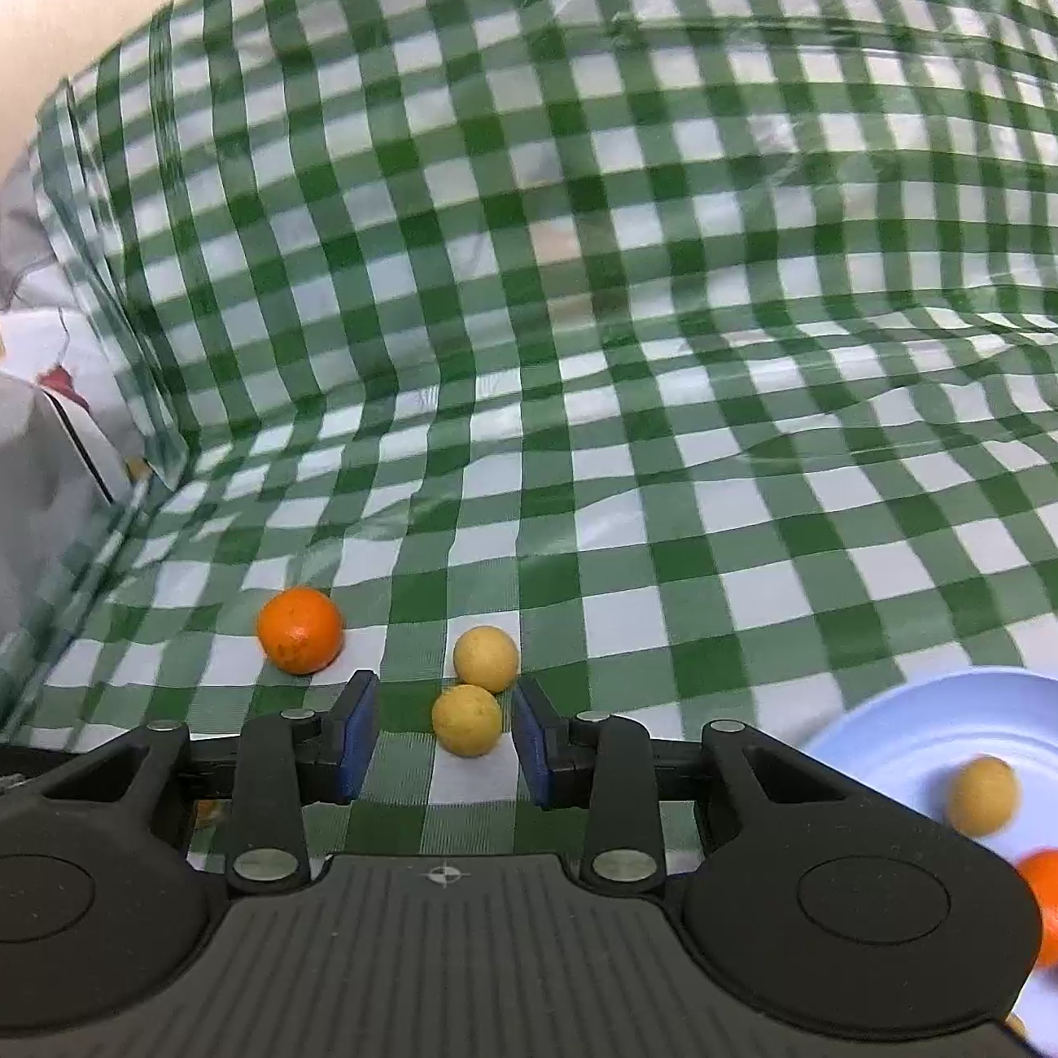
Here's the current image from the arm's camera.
The span of the orange located at (299,626) from edge to edge is thirty-eight millimetres.
Checking the pale blue round plate against the orange located at (299,626), the one with less depth is the pale blue round plate.
